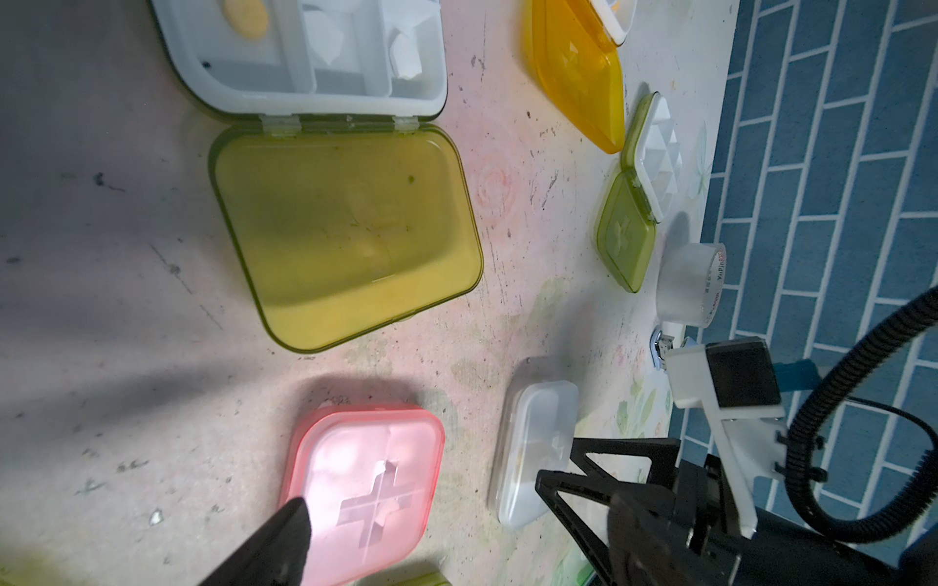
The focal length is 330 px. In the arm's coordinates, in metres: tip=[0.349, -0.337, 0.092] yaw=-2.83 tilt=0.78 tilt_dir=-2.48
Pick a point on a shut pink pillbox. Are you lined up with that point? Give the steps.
Shut pink pillbox: at (362, 487)
Where the gripper would land if lowered vertically: (361, 418)
Error right in the picture ~ -0.003 m
Error up in the picture ~ -0.028 m
Picture right, in the arm's axes = (cos(yaw), sin(yaw)) = (cos(-2.83), sin(-2.83)) = (-0.952, -0.307)
Picture up, in the arm's axes = (-sin(yaw), cos(yaw)) = (0.307, -0.952)
Move = error right * picture right + error up * picture up = -0.003 * (-0.952, -0.307) + (-0.028) * (0.307, -0.952) = (-0.006, 0.028) m
Target = tip + move = (0.349, -0.337) + (-0.006, 0.028) = (0.343, -0.309) m
Distance to move = sqrt((-0.006)**2 + 0.028**2) = 0.029 m
Lined up (within 0.02 m)? 0.029 >= 0.02, so no
